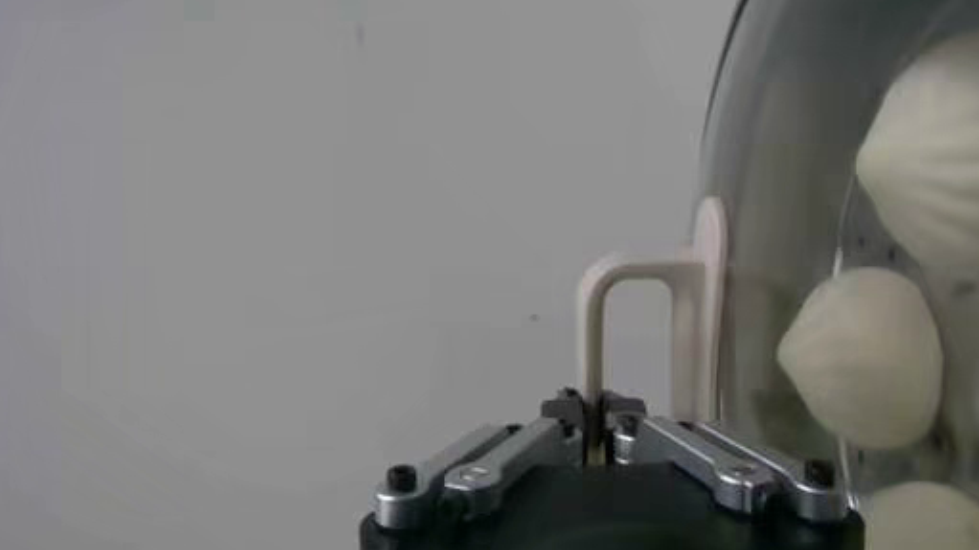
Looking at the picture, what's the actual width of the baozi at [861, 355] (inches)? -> 2.5 inches
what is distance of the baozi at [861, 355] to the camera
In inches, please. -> 9.9 inches
